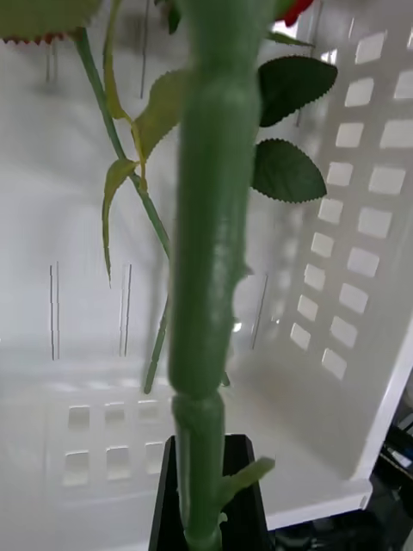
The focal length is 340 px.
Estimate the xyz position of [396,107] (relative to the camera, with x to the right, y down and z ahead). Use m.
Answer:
(0.110, -0.096, 0.189)

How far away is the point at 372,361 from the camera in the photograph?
0.204 meters

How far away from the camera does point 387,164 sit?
19.4 centimetres

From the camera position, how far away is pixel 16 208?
0.199 m

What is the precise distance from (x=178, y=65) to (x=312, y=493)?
0.274m

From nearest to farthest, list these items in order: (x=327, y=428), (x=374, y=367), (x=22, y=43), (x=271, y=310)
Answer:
1. (x=22, y=43)
2. (x=374, y=367)
3. (x=327, y=428)
4. (x=271, y=310)

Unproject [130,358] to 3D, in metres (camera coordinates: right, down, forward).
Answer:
(-0.054, 0.062, 0.257)

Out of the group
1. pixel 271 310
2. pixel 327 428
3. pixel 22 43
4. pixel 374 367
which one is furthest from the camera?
pixel 271 310

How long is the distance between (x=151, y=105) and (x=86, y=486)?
229 mm

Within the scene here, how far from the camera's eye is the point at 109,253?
225 millimetres

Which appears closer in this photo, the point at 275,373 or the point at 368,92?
the point at 368,92

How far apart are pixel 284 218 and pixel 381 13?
13.3cm

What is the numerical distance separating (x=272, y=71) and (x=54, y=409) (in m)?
0.264

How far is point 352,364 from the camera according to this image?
219mm

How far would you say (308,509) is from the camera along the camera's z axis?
0.204 meters

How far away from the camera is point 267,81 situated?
0.634 ft

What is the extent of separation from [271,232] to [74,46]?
169 mm

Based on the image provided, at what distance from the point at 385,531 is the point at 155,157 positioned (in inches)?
88.03

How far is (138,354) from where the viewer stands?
10.13 inches

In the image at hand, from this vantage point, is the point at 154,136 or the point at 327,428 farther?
the point at 327,428

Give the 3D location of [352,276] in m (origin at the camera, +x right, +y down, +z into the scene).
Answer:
(0.098, 0.000, 0.220)

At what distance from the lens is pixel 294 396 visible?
26.5cm

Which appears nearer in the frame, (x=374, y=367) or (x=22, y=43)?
(x=22, y=43)
